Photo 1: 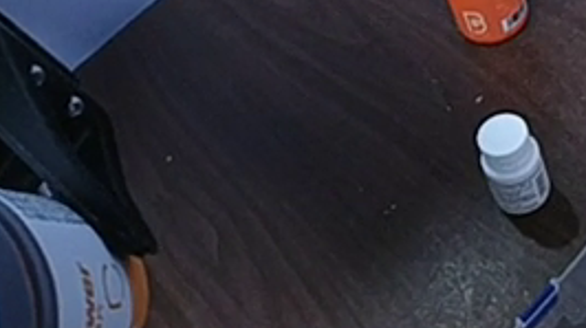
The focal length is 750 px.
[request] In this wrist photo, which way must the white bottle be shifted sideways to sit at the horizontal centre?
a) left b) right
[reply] a) left
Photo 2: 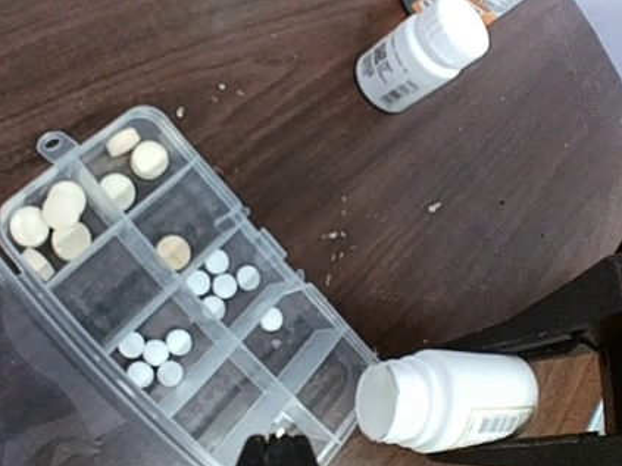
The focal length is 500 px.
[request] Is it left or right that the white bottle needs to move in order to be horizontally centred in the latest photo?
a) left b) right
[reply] a) left
